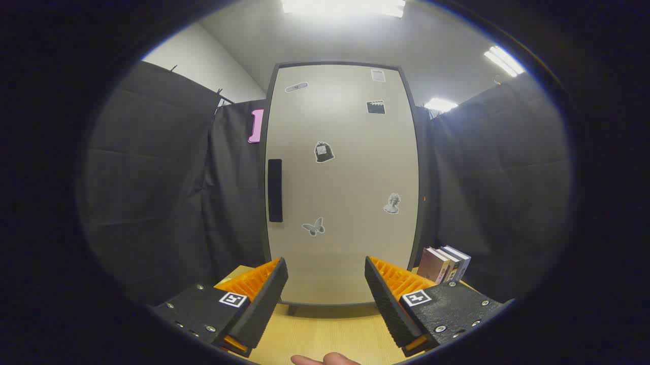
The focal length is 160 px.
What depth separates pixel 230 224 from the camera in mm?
870

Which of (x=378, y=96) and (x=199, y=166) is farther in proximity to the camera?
(x=199, y=166)

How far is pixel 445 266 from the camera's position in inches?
14.77

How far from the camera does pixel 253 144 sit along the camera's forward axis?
0.967 meters

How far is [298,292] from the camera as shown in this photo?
0.339 meters

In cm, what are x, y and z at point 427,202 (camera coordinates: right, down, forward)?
(64.6, 13.3, 93.4)

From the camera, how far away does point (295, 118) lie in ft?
1.086

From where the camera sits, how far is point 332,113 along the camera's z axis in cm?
32.8

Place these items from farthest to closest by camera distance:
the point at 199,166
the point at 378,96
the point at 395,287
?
1. the point at 199,166
2. the point at 378,96
3. the point at 395,287

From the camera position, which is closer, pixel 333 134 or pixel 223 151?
pixel 333 134

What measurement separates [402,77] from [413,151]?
25.6 cm

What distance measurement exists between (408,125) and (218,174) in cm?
105.6

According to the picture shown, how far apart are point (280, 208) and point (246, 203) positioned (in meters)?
0.725

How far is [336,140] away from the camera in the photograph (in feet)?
1.075

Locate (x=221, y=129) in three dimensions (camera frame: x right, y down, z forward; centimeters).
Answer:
(-77.4, -45.2, 91.8)

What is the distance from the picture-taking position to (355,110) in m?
0.325

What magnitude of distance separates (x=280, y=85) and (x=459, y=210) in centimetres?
108.8
